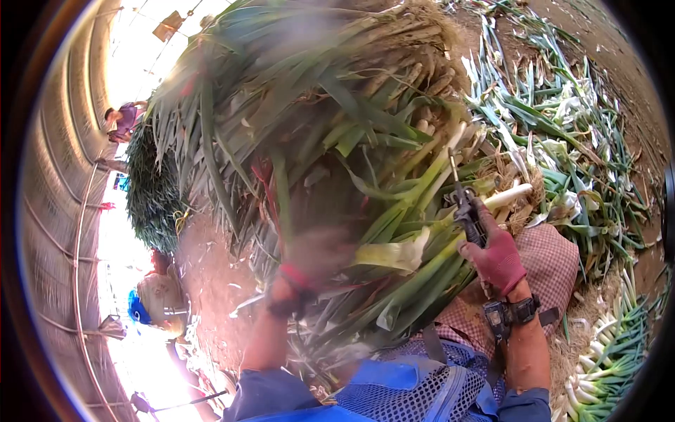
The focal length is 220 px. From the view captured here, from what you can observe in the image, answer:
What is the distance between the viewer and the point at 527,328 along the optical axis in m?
0.207

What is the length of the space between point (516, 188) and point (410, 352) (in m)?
0.439

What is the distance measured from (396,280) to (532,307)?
308 millimetres

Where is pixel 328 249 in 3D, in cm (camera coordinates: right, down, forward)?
(-3.7, 5.6, 33.7)

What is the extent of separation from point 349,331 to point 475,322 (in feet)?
0.920

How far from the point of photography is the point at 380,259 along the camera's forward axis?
385mm

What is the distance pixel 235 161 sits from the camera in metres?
0.363

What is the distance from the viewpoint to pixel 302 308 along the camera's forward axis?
1.146ft

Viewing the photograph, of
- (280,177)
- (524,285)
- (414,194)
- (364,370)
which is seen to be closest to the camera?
(524,285)

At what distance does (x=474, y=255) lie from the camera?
0.945 ft

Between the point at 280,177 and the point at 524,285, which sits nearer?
the point at 524,285

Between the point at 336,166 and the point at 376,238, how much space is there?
18.2cm

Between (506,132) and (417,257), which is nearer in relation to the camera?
(417,257)

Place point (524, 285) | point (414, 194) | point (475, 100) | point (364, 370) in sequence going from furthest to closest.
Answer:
point (475, 100)
point (414, 194)
point (364, 370)
point (524, 285)

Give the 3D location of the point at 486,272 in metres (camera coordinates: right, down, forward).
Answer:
(0.201, 0.088, 0.268)

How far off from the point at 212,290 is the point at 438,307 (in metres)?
1.645

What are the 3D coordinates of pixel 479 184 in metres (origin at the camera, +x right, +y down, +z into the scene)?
(0.312, -0.073, 0.458)

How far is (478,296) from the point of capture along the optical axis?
0.391m

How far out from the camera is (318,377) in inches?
34.74

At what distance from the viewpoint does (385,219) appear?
47.1 centimetres

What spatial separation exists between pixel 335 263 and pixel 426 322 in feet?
1.068

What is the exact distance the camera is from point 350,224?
49.8 cm
